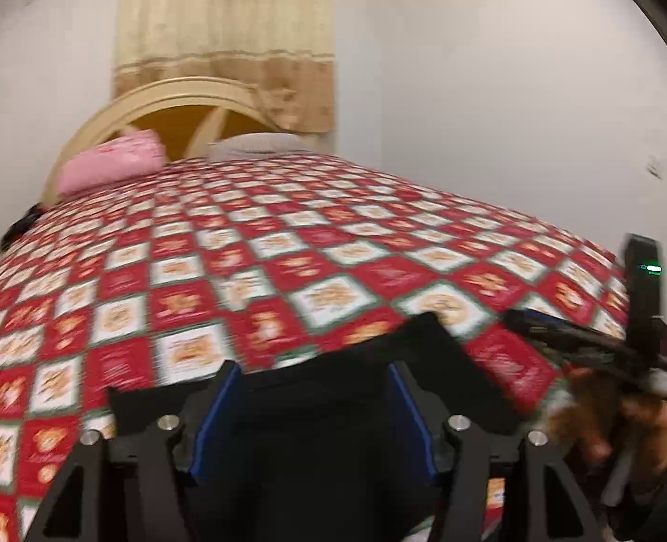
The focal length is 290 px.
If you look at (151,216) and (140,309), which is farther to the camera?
(151,216)

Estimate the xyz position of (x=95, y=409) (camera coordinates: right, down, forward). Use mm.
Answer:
(-223, 127, 178)

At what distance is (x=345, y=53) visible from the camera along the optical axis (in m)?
1.592

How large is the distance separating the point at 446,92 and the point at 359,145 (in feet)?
2.525

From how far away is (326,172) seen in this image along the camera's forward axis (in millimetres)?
1044

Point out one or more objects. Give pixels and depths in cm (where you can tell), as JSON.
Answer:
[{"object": "white pillow", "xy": [260, 147], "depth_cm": 142.4}, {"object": "cream headboard", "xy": [171, 93], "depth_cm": 119.4}, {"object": "pink pillow", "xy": [109, 161], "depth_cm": 94.4}, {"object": "black pants", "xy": [317, 446]}]

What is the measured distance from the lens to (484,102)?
1.259 m

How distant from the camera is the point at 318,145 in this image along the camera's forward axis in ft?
5.956

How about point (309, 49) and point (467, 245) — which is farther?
point (309, 49)

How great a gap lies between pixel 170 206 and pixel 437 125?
5.327 ft

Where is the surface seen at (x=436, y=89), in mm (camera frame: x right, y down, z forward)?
(666, -1149, 1482)

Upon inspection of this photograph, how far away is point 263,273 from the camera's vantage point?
0.394 metres

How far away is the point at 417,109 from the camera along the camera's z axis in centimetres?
166.9

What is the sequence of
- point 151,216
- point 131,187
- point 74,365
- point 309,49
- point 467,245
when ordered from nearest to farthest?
1. point 74,365
2. point 467,245
3. point 151,216
4. point 131,187
5. point 309,49

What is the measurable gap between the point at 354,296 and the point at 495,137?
59.24 inches

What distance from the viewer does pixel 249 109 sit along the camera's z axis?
4.936 ft

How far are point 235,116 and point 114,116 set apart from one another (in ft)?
2.368

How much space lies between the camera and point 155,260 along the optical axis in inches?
16.52
